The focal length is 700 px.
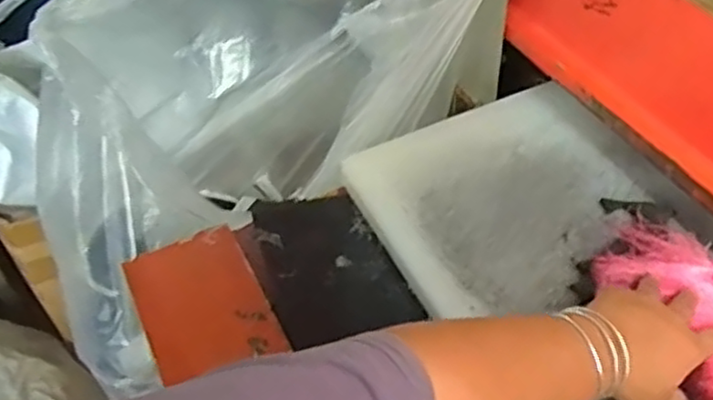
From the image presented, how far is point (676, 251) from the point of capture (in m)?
0.62

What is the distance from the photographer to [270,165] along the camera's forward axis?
1.05 meters

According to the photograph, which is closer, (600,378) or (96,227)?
(600,378)

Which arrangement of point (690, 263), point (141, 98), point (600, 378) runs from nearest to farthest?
1. point (600, 378)
2. point (690, 263)
3. point (141, 98)

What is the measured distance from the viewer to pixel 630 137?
70.9 cm

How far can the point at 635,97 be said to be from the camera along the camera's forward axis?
2.273ft

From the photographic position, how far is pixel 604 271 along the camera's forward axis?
618 millimetres

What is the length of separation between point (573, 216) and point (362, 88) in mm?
287

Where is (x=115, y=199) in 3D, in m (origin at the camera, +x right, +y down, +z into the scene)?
(-0.255, -0.002, 0.761)

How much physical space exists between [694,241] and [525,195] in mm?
167

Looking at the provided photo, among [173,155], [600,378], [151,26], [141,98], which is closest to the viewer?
[600,378]

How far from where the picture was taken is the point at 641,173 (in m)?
0.73

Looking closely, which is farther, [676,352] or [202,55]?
[202,55]

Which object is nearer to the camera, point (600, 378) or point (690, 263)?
point (600, 378)

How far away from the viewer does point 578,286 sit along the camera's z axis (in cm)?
63.1

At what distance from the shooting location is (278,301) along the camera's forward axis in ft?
2.17

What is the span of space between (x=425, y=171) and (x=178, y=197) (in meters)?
0.31

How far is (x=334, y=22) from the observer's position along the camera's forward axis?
797 mm

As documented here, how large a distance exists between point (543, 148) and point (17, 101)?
0.91 metres

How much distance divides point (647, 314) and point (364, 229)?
324 millimetres

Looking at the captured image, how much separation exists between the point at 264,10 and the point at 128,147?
20.8 cm

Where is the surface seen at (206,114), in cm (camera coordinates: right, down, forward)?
(-18.4, -10.7, 87.3)

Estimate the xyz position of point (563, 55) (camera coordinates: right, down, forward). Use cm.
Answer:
(23.3, -16.3, 76.1)
